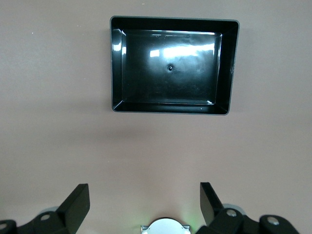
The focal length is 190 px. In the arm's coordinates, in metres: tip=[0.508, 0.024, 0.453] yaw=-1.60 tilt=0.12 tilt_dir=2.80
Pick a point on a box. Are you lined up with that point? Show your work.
Box: at (117, 63)
Going straight down, the gripper lands at: (157, 103)
Offset right in the image ≈ -0.112 m
Offset up in the image ≈ 0.125 m
Image right, in the arm's axes = (cos(yaw), sin(yaw)) = (cos(-1.60), sin(-1.60)) = (-0.029, -1.000)
Image up, in the arm's axes = (-sin(yaw), cos(yaw)) = (1.000, -0.029)
Move = offset right × image right + offset up × image up = -0.112 × (-0.029, -1.000) + 0.125 × (1.000, -0.029) = (0.128, 0.108) m
New position = tip + move = (0.508, 0.024) + (0.128, 0.108) = (0.636, 0.132) m
Distance to move = √(0.128² + 0.108²) = 0.167 m
Lined up (within 0.02 m)? 0.167 ≥ 0.02, so no
